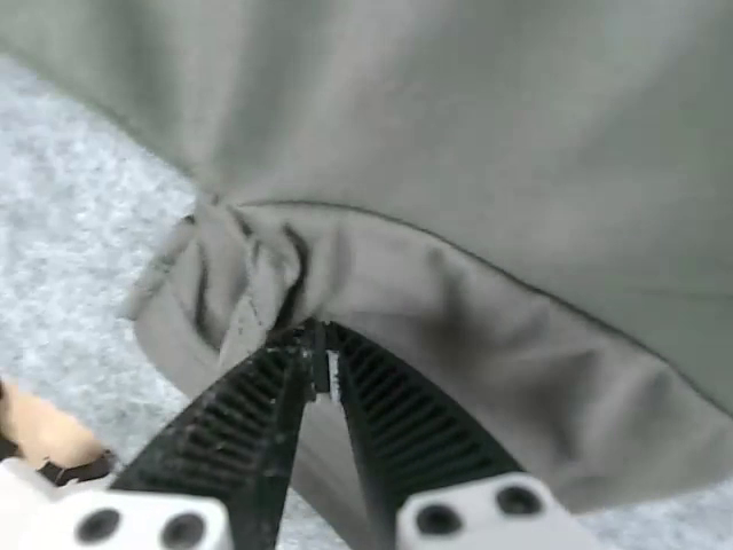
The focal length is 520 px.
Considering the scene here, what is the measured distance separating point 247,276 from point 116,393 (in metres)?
0.060

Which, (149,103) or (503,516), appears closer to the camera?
(503,516)

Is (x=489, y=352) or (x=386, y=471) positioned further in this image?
(x=489, y=352)

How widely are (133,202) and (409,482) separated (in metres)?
0.089

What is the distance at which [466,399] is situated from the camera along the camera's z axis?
5.30 inches

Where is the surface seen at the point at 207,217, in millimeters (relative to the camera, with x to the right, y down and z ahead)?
(-35, -12, 121)

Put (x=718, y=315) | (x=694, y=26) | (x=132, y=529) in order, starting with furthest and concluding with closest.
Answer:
(x=718, y=315)
(x=694, y=26)
(x=132, y=529)

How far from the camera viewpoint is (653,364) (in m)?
0.122

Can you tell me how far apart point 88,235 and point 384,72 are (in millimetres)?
82

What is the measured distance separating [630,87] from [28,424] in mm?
187

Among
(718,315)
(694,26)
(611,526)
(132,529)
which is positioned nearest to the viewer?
(132,529)

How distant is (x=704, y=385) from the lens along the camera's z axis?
4.83 inches

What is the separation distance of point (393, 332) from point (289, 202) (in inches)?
1.62

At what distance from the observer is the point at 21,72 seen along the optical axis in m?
0.112

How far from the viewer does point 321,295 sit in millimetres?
127

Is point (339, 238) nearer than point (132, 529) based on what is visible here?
No

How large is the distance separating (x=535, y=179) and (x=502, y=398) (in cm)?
5.7

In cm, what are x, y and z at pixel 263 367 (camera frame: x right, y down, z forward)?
(-2.1, 2.1, 11.2)

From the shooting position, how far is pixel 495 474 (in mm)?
84

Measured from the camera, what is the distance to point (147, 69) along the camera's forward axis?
4.28 inches

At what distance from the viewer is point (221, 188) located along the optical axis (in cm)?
11.8

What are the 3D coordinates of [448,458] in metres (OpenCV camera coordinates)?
(0.015, 0.032, 0.088)

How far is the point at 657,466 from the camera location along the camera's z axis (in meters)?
0.132
